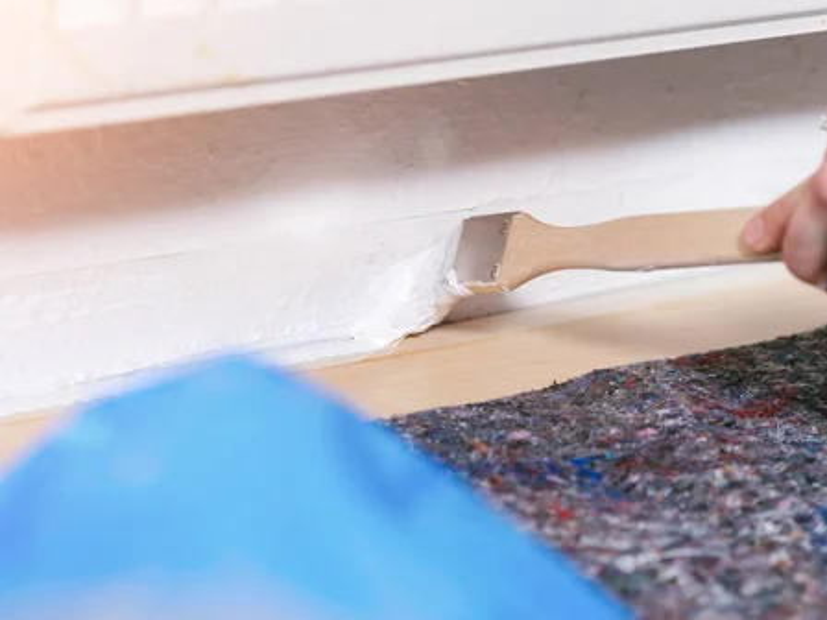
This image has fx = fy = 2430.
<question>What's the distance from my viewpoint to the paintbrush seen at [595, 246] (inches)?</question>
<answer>approx. 40 in</answer>
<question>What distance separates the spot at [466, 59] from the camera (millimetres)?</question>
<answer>approx. 1002 mm</answer>
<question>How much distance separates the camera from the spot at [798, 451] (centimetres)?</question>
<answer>approx. 94 cm</answer>
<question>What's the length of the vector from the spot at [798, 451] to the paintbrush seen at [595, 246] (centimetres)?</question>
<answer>approx. 13 cm</answer>
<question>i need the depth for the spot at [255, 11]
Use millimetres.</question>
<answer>approx. 942 mm</answer>
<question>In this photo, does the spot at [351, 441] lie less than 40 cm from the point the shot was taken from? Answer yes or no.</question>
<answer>no</answer>
